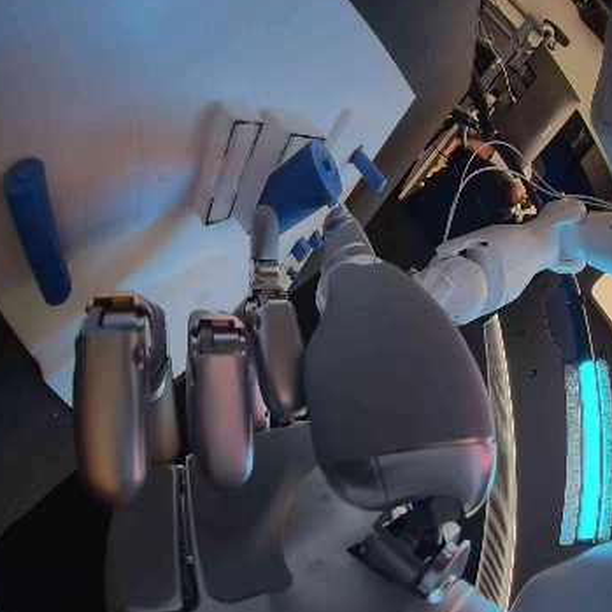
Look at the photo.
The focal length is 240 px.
> What distance is the point at column 474, row 85 from the camera at (millimetres)? Tell me briefly.
Approximately 486 mm.
> The point at column 107, row 158 vs the point at column 232, row 277: is the first one farther from the camera? Reply YES or NO.
NO
> The point at column 251, row 149 is how far from the camera (millimetres)? Tell me briefly.
108 mm, roughly.
> Next, the distance between the point at column 251, row 149 and the point at column 270, row 49. (Unit: millimetres) Tell me briefly.
Straight line: 41 mm.
> Depth reading at the point at column 225, row 160 (millimetres)? Tell me briefly.
That's 101 mm.
> Let me know the depth of the point at column 358, row 134. (Unit: millimetres) Tell me briefly.
Depth: 206 mm.
> Checking: how far is the point at column 225, row 160 from the point at column 107, row 158 (millimetres)? Tell me briefly.
approx 54 mm
